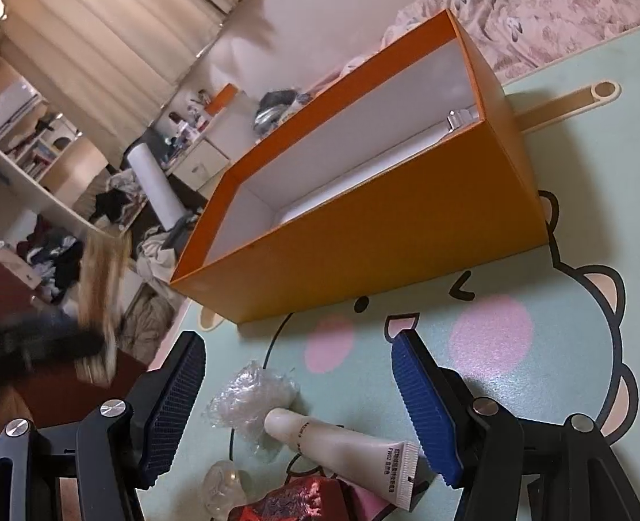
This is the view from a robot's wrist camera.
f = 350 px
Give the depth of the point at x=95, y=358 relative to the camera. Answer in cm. 12.8 centimeters
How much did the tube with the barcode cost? I can't tell its price from the photo.
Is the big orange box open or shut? The orange box is open, with its white inside showing.
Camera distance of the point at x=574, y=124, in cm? 14.3 centimeters
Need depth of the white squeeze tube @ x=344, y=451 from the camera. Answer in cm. 12.7 centimeters
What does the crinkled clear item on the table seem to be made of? It seems to be made of thin transparent plastic.
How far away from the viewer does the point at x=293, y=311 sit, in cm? 23.5 centimeters
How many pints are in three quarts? Six pints.
